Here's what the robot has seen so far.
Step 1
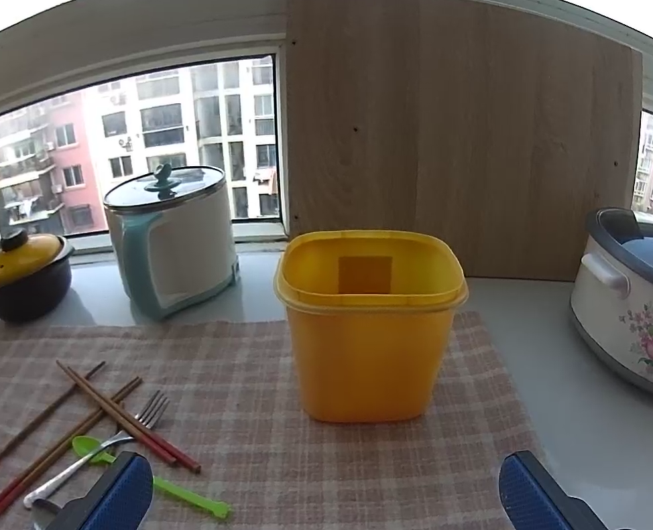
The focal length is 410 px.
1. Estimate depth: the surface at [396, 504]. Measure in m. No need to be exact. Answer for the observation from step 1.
0.28 metres
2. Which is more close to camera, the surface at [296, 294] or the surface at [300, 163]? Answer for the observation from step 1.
The surface at [296, 294]
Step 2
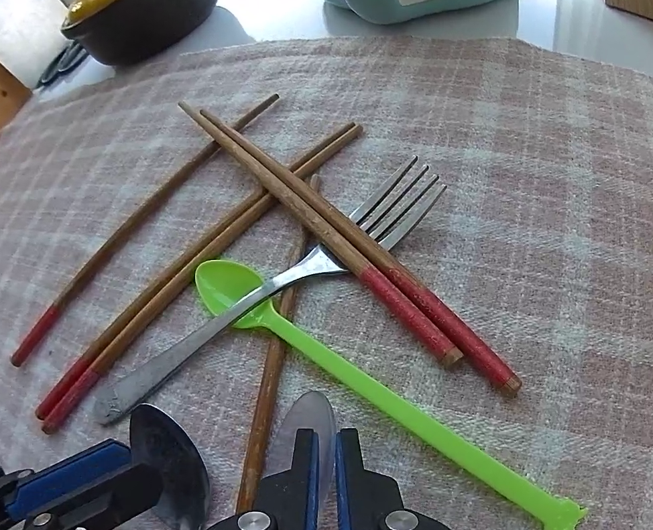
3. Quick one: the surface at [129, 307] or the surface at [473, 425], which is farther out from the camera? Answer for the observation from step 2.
The surface at [129, 307]
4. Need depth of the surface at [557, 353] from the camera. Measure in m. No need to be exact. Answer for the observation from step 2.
0.13 metres
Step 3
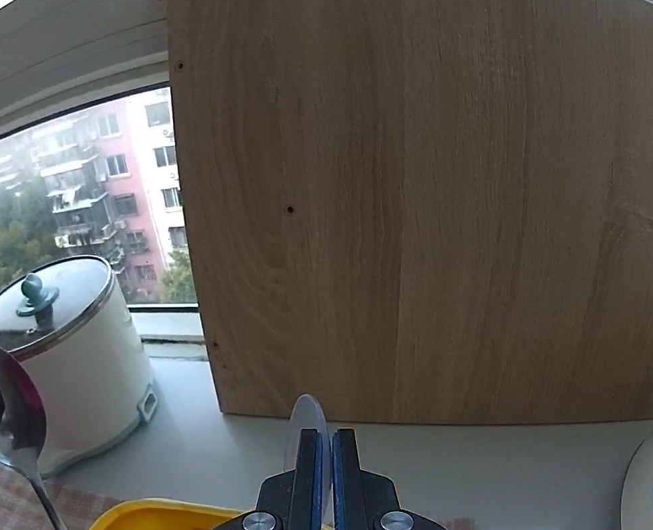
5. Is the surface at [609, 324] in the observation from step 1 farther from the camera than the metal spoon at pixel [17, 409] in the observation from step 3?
Yes
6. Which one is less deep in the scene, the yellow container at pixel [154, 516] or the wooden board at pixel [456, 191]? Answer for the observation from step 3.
The yellow container
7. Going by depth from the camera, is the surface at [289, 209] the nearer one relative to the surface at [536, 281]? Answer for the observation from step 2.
No
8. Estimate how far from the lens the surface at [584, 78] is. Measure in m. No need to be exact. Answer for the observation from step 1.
0.49 metres
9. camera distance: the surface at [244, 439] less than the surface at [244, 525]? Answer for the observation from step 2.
No
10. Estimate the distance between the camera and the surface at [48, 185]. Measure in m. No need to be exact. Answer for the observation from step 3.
0.44 metres
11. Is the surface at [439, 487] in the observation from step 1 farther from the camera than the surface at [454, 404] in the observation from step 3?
No
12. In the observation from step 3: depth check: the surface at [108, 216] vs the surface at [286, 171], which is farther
The surface at [108, 216]
